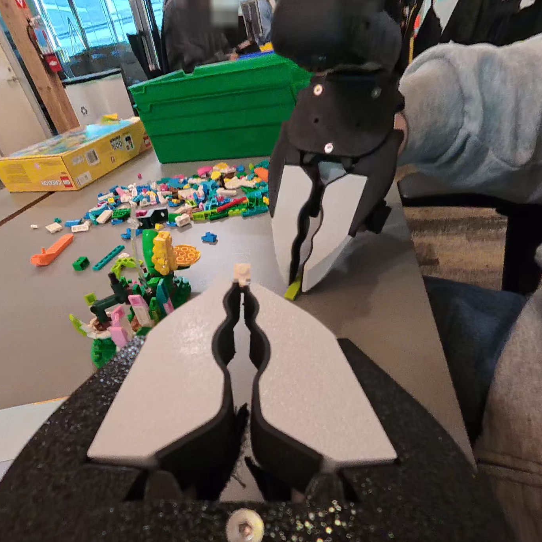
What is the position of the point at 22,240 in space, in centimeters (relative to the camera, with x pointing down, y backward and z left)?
(-4.0, -42.0, 34.8)

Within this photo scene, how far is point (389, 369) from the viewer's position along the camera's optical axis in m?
0.196

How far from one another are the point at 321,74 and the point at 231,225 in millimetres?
180

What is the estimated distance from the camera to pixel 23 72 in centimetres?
428.5

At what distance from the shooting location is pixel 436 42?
9.933 feet

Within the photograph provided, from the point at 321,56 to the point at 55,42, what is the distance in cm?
654.5

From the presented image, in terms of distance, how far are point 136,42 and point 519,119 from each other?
2.111 m

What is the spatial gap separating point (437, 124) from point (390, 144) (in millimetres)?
84

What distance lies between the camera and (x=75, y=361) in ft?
0.731

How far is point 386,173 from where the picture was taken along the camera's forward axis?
23.1cm

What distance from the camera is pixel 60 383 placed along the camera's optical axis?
0.675 ft

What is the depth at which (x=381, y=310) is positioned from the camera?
239mm

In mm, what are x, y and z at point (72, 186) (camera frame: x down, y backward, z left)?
(-149, -569, 363)

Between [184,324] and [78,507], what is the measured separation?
55 mm

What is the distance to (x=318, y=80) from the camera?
0.248m

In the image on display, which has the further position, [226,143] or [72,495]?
[226,143]

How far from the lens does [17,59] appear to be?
13.736ft

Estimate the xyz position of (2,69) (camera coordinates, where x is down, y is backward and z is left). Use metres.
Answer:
(-2.456, -3.980, 3.349)

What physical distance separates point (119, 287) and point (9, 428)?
4.51 inches
